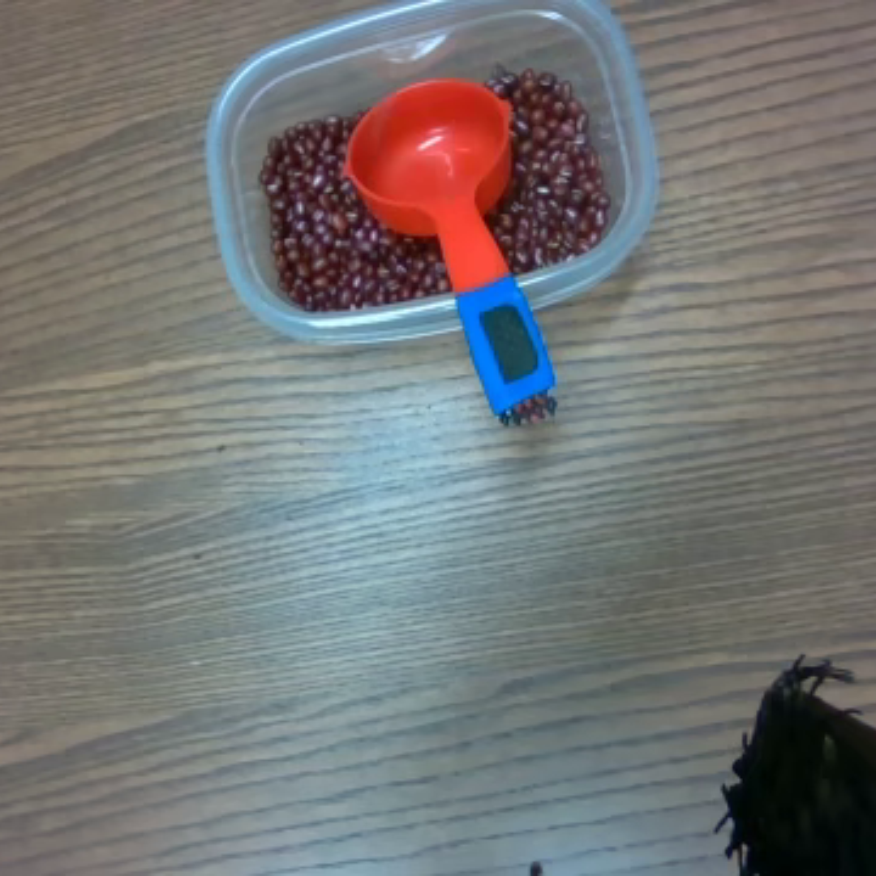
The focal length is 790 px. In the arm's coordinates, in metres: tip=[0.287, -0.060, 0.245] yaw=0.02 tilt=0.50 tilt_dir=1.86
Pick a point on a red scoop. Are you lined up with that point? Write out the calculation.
Red scoop: pixel (431, 152)
Spot straight below the gripper: (457, 542)
Offset right in the image ≈ -0.009 m
Offset up in the image ≈ 0.165 m
Image right, in the arm's axes = (cos(yaw), sin(yaw)) = (cos(0.02), sin(0.02)) = (1.000, 0.020)
Image up, in the arm's axes = (-sin(yaw), cos(yaw)) = (-0.020, 1.000)
Move = offset right × image right + offset up × image up = -0.009 × (1.000, 0.020) + 0.165 × (-0.020, 1.000) = (-0.012, 0.165) m
New position = tip + move = (0.287, -0.060) + (-0.012, 0.165) = (0.275, 0.105) m
Length of the move = √((-0.012)² + 0.165²) = 0.165 m
Lined up (within 0.02 m)? 0.165 ≥ 0.02, so no
